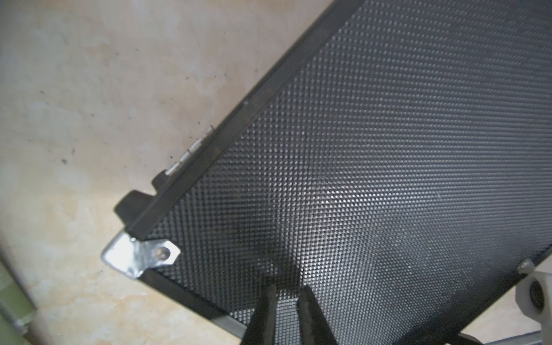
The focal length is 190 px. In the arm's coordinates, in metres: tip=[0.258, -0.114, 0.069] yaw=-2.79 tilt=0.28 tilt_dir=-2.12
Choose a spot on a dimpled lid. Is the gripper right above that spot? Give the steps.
Dimpled lid: at (388, 150)
Where the gripper would land: (279, 286)
Error right in the image ~ 0.045 m
Error up in the image ~ 0.064 m
Image right, in the arm's axes = (cos(yaw), sin(yaw)) = (cos(-2.79), sin(-2.79)) = (-0.939, -0.344)
Image up, in the arm's axes = (-sin(yaw), cos(yaw)) = (0.344, -0.939)
Move = error right * image right + error up * image up = 0.045 * (-0.939, -0.344) + 0.064 * (0.344, -0.939) = (-0.020, -0.076) m
New position = tip + move = (0.258, -0.114) + (-0.020, -0.076) = (0.238, -0.190) m
Length of the move = sqrt((-0.020)**2 + (-0.076)**2) = 0.079 m
Lined up (within 0.02 m)? 0.079 >= 0.02, so no
